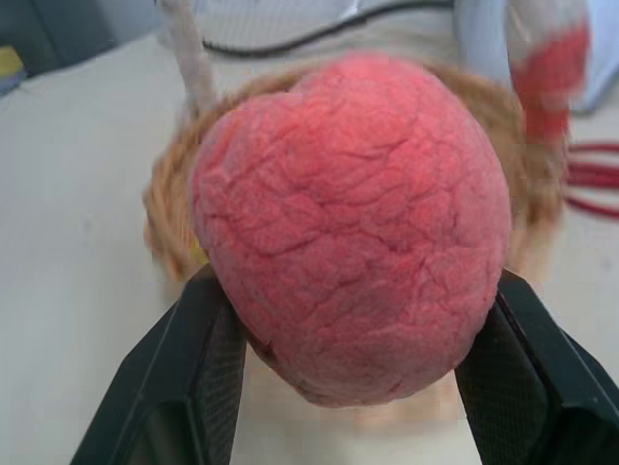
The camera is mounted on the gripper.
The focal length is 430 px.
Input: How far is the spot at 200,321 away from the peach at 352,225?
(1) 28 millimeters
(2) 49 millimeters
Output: 1
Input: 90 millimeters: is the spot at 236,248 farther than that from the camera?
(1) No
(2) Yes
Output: 1
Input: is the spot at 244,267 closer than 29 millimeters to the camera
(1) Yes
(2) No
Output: 2
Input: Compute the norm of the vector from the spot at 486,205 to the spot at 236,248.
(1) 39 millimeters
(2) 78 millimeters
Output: 1
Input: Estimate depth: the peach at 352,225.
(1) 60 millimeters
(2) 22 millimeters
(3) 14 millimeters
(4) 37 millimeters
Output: 1
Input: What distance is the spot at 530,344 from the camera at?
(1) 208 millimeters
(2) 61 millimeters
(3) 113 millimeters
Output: 2
